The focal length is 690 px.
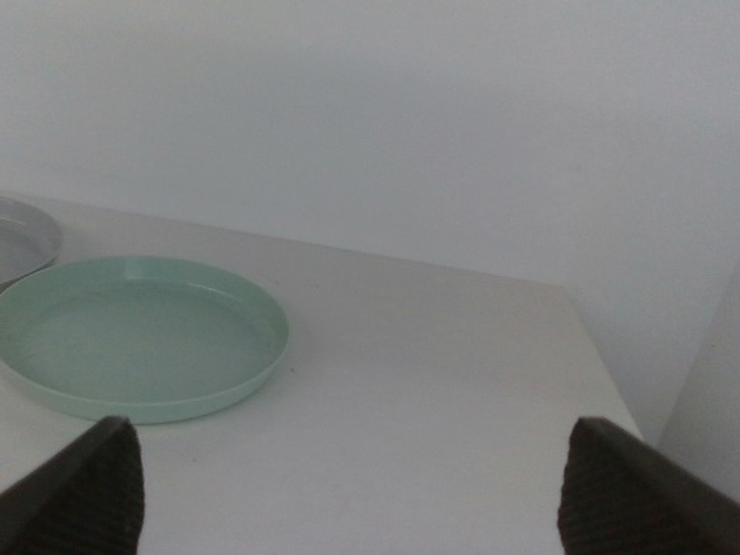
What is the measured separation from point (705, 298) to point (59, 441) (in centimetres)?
55.8

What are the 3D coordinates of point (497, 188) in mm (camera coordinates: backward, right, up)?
(-620, 110, 77)

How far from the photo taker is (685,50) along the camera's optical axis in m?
0.570

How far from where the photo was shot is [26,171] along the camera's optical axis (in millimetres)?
627

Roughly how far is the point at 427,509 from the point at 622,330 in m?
0.387

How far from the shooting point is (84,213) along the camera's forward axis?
619mm

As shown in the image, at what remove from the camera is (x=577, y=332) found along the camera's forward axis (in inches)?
22.52

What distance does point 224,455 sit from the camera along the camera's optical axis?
0.356m

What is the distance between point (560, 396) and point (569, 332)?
0.106 metres

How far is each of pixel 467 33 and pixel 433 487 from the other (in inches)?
14.45

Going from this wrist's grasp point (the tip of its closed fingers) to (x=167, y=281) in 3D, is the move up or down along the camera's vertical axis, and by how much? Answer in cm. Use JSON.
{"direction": "up", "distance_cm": 3.0}

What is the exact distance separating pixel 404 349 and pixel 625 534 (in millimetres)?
394

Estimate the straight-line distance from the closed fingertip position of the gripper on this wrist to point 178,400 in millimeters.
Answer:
266

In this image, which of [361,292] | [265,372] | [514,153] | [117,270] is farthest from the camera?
[514,153]

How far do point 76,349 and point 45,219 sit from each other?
193 millimetres

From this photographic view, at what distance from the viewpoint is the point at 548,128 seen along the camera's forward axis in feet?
1.961

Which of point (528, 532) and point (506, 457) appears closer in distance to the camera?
point (528, 532)

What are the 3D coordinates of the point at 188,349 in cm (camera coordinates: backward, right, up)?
(-44.0, -11.6, -4.6)

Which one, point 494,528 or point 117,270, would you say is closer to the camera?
point 494,528

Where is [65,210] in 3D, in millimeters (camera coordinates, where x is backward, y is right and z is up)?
(-619, -278, 61)

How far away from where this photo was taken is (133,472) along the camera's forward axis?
10.9cm

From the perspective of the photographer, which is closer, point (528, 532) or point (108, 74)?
point (528, 532)

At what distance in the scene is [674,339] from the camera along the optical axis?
675mm

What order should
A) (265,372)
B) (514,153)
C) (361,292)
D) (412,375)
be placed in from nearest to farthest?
(265,372), (412,375), (361,292), (514,153)

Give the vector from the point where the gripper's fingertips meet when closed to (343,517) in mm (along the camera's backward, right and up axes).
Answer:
(-215, -10, -82)

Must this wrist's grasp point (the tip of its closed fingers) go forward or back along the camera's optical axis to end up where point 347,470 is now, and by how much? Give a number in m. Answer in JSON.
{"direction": "forward", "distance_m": 0.247}

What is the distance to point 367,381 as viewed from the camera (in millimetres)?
447
